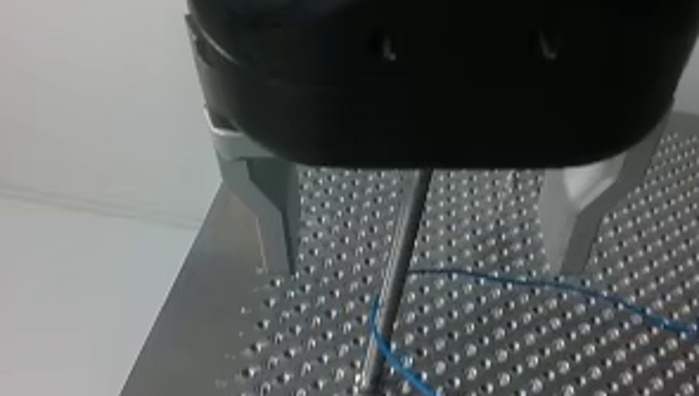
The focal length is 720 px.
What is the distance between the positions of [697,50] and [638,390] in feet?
3.126

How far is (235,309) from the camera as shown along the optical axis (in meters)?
0.449

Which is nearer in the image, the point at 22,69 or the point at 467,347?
the point at 467,347

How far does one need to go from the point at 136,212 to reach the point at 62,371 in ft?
1.388

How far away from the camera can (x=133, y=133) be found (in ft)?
4.739

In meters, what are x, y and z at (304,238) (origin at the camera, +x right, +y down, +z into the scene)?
(-0.032, 0.029, 0.518)

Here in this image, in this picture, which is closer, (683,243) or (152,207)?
(683,243)

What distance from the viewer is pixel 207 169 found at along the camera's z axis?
1475mm

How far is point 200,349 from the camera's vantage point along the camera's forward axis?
1.371ft

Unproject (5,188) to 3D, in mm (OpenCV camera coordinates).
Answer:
(-728, -19, 1557)

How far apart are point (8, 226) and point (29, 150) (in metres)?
0.161

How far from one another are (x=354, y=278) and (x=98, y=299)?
3.293 ft

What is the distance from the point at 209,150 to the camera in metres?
1.446

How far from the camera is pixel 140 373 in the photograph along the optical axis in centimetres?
39.8

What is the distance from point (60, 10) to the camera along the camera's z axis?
1.314 metres

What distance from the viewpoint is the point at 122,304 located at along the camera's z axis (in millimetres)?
1360

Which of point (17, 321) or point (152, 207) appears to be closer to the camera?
point (17, 321)
